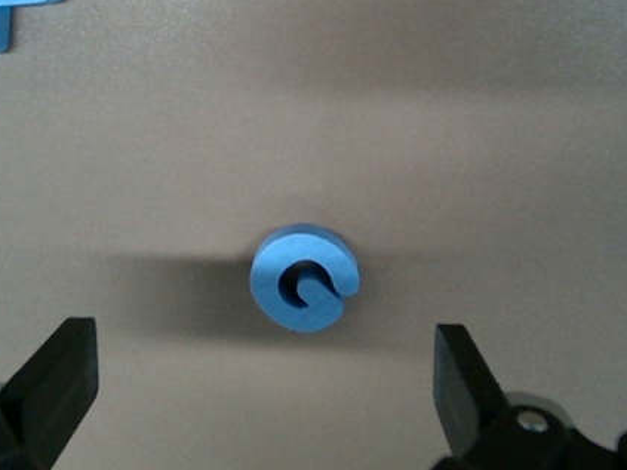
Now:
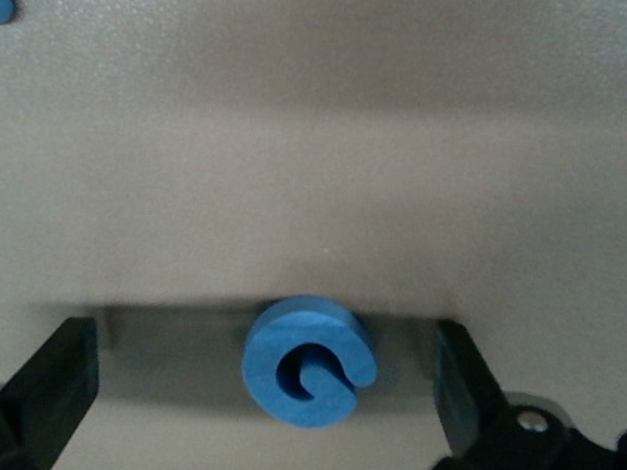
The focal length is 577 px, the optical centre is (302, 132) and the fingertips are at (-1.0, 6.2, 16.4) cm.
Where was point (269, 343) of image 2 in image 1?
[271, 260]
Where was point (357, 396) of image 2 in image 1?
[344, 303]
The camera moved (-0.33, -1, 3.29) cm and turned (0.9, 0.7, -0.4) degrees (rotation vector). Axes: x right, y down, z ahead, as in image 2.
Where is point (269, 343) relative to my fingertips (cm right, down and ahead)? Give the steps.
Match in image 1: (271, 260)
Lens distortion: small
Corrected for the turn = (271, 260) rotated by (-0.9, -0.7, 0.4) degrees = (263, 269)
Shift in y = 269 - 343 = -74 px
Pixels from centre = 269 - 132 = 137 px
Depth = (focal length × move down - pixels from centre × move ahead) / shift = (577 × (-1) - 137 × 3.29) / (-74) = (-577 - 450.73) / (-74) = -1027.73 / (-74) = 13.9 cm
Right of the camera = (x - centre x) × depth / focal length = (269 - 302) × 13.9 / 577 = -0.8 cm
Down from the camera = (y - centre y) × depth / focal length = (343 - 132) × 13.9 / 577 = 5.1 cm
Offset = (right, down, depth) - fingertips = (-0.8, 5.1, 13.9) - (-1.0, 6.2, 16.4) = (0.2, -1.1, -2.5) cm
If I closed now, would that point be between the fingertips? maybe
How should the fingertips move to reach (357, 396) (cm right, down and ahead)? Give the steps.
Match in image 1: (344, 303)
Lens distortion: small
Corrected for the turn = (344, 303) rotated by (-0.9, -0.7, 0.4) degrees = (336, 313)
Shift in y = 313 - 396 = -83 px
Pixels from centre = 313 - 132 = 181 px
Depth = (focal length × move down - pixels from centre × move ahead) / shift = (577 × (-1) - 181 × 3.29) / (-83) = (-577 - 595.49) / (-83) = -1172.49 / (-83) = 14.1 cm
Right of the camera = (x - centre x) × depth / focal length = (357 - 302) × 14.1 / 577 = 1.3 cm
Down from the camera = (y - centre y) × depth / focal length = (396 - 132) × 14.1 / 577 = 6.5 cm
Offset = (right, down, depth) - fingertips = (1.3, 6.5, 14.1) - (-1.0, 6.2, 16.4) = (2.3, 0.3, -2.3) cm
If I closed now, would that point be between the fingertips? maybe
